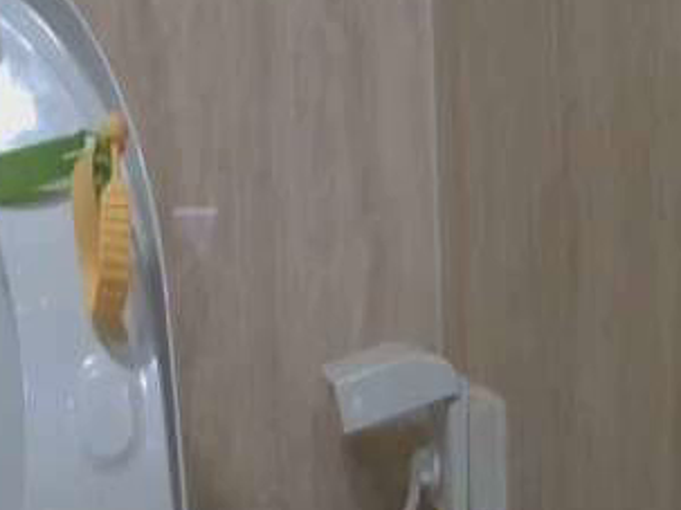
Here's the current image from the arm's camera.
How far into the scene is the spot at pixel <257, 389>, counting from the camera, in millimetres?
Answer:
793 millimeters
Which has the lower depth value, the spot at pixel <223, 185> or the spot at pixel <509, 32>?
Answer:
the spot at pixel <509, 32>
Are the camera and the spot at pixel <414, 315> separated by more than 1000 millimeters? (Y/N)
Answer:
N
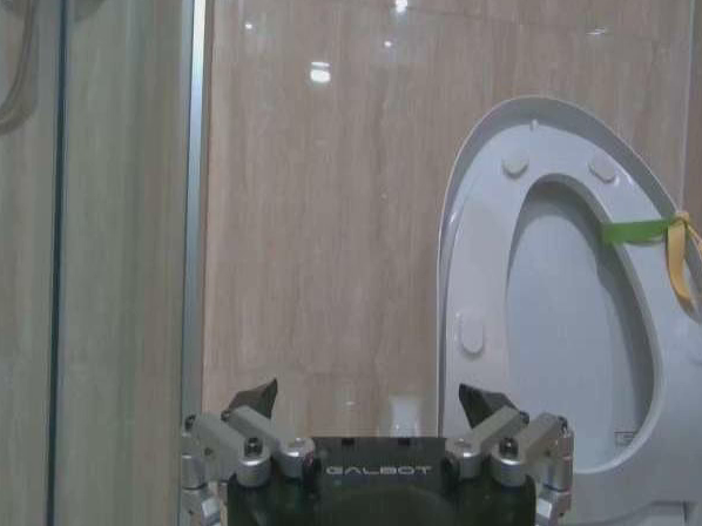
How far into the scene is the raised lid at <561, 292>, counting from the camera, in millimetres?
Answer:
568 millimeters
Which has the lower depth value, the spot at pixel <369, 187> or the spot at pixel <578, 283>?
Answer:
the spot at pixel <578, 283>
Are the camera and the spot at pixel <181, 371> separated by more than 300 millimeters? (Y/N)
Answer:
Y
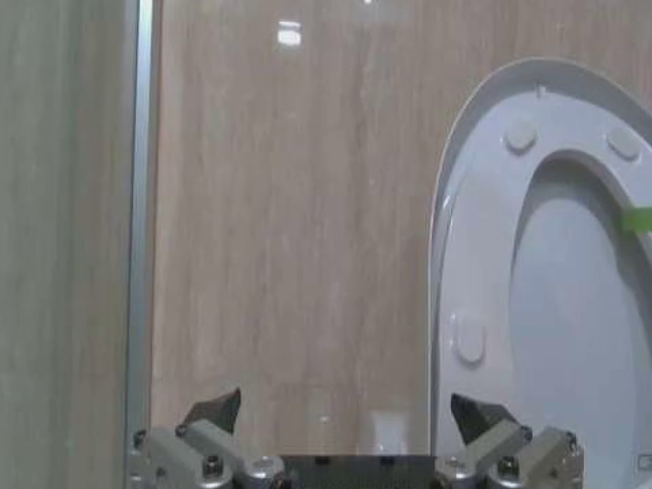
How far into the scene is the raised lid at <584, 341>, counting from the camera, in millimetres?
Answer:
546 millimeters
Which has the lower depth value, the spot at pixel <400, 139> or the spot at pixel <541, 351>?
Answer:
the spot at pixel <541, 351>
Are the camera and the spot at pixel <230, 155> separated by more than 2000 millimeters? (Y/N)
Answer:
N
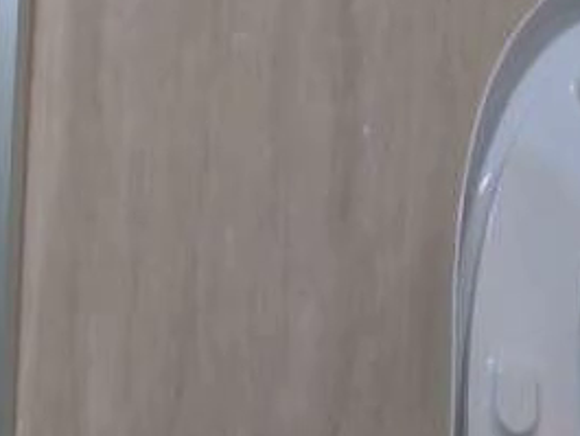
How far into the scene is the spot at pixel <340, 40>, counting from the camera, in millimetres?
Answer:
840 millimeters
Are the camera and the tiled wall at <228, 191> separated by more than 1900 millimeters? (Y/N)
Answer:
N
